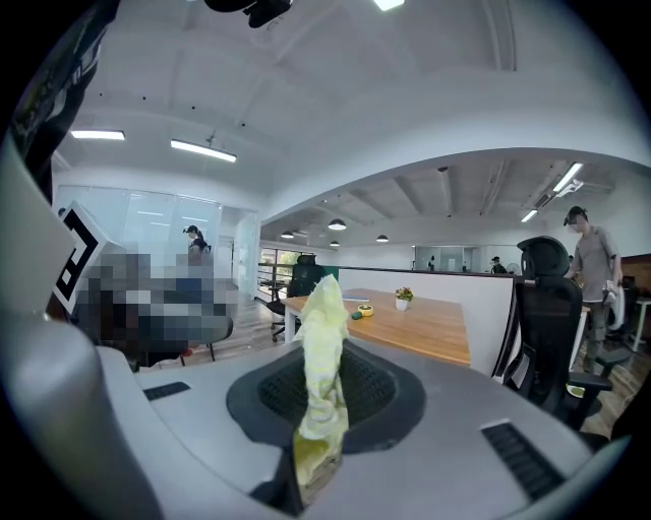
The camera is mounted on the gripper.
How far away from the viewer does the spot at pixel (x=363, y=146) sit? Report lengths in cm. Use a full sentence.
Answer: The range from the camera to the spot at pixel (x=363, y=146) is 194.1 centimetres.
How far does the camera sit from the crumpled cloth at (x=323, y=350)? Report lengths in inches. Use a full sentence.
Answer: In camera coordinates, the crumpled cloth at (x=323, y=350) has a depth of 3.3 inches.
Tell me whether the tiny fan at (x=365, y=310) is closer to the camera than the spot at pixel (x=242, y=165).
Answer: Yes.
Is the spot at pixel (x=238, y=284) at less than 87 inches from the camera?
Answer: No.
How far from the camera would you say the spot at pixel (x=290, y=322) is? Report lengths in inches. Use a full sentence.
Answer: The distance between the lens and the spot at pixel (x=290, y=322) is 39.1 inches.
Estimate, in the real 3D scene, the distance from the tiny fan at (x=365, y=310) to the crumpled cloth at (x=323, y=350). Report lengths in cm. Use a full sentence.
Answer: A string stretched from the tiny fan at (x=365, y=310) to the crumpled cloth at (x=323, y=350) would measure 73.6 centimetres.
